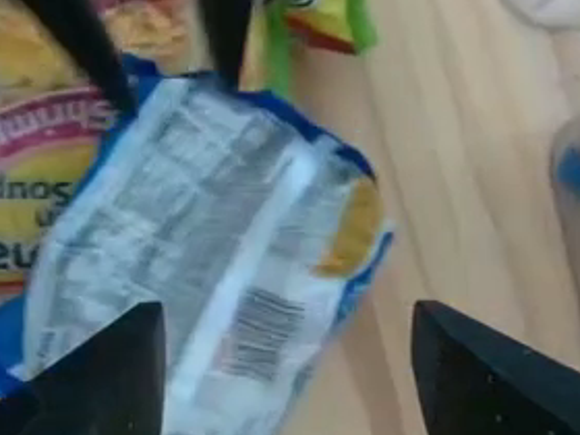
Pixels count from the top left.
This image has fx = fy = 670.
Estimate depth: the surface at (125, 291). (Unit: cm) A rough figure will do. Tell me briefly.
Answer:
The z-distance from the camera to the surface at (125, 291) is 20 centimetres.
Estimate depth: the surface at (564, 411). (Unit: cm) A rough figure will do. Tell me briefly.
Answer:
The z-distance from the camera to the surface at (564, 411) is 7 centimetres.
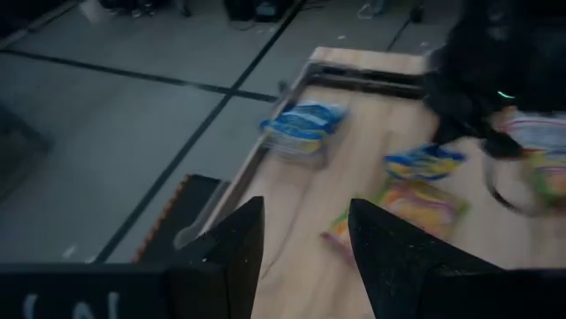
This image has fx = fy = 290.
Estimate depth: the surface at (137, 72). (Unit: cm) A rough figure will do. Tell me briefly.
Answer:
The z-distance from the camera to the surface at (137, 72) is 311 centimetres.
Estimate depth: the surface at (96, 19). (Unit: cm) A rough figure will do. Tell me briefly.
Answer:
The z-distance from the camera to the surface at (96, 19) is 425 centimetres.
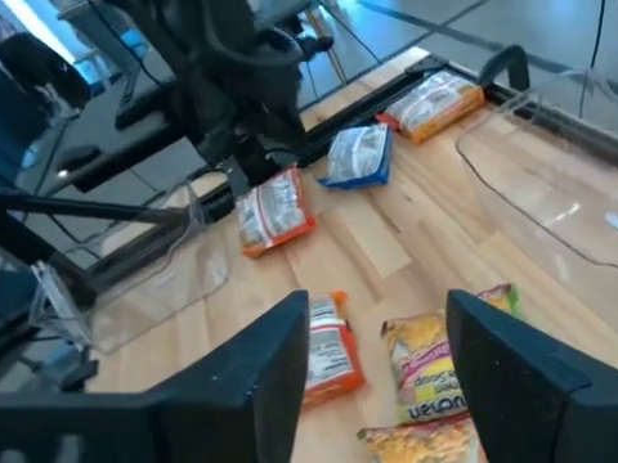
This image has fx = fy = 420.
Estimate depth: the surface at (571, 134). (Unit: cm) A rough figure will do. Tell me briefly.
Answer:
The z-distance from the camera to the surface at (571, 134) is 50 centimetres.
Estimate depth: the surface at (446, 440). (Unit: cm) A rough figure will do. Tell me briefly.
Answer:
The z-distance from the camera to the surface at (446, 440) is 32 centimetres.
